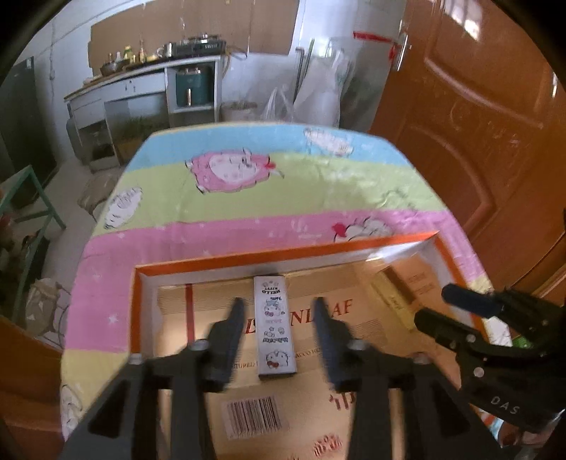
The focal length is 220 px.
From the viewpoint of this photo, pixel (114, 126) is 1056 millimeters away.
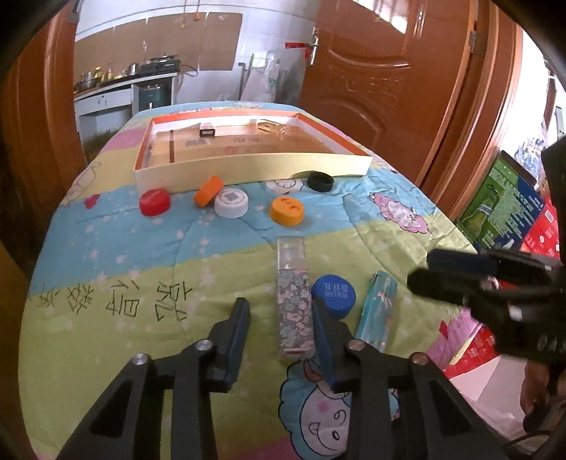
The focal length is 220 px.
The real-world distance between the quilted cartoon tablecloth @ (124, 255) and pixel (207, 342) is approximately 107 millimeters.
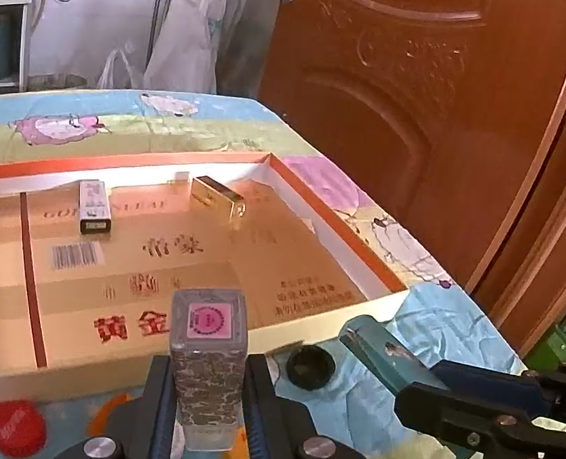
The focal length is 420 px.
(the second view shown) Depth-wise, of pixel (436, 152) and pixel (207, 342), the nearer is pixel (207, 342).
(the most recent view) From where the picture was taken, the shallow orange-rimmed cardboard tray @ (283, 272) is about 334 millimeters away.
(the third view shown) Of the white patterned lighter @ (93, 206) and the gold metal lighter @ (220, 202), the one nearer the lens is the white patterned lighter.
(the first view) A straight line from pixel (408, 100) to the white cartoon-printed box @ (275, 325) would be 855 millimeters long.
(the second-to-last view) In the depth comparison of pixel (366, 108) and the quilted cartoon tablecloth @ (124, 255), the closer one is the quilted cartoon tablecloth @ (124, 255).
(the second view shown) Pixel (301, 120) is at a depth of 395 millimeters.
